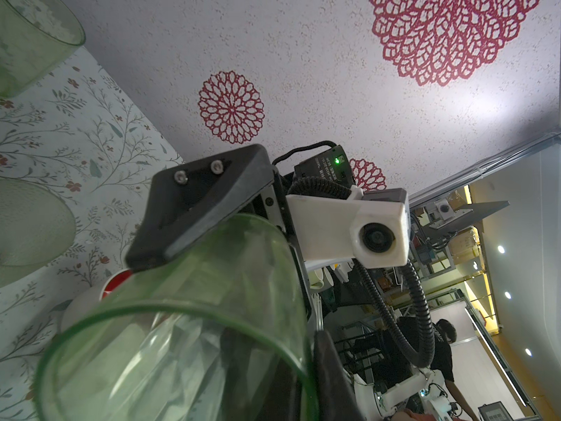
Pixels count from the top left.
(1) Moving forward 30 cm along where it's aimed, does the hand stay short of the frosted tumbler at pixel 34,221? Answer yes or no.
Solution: no
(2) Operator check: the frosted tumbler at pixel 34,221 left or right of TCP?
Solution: left
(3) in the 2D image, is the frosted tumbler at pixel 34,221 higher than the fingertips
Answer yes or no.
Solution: yes
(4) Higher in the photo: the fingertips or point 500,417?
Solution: the fingertips
